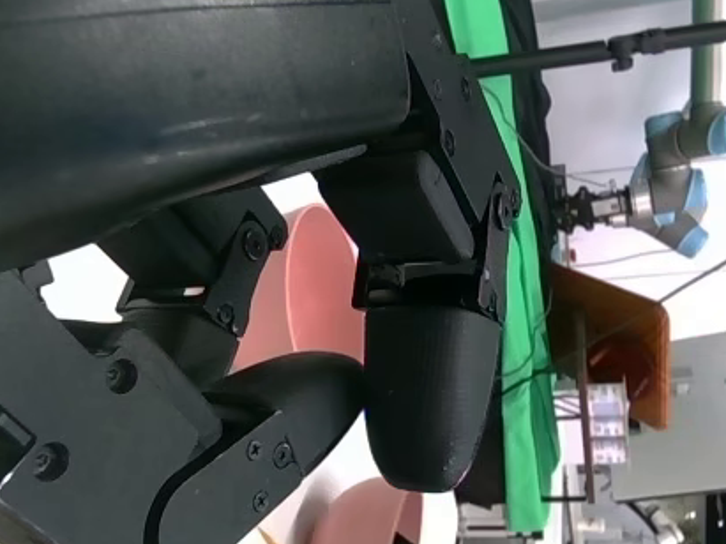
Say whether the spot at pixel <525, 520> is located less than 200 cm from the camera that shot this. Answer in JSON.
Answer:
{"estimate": true}
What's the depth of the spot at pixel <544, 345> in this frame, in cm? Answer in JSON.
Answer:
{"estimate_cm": 122.0}
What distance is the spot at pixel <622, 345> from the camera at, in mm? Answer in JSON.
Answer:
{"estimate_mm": 1211}
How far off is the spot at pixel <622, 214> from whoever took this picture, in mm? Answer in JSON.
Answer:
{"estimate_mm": 1382}
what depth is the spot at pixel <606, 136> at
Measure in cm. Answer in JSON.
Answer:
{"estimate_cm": 204.2}
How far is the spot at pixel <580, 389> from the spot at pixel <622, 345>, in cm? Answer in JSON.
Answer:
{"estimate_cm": 16.9}
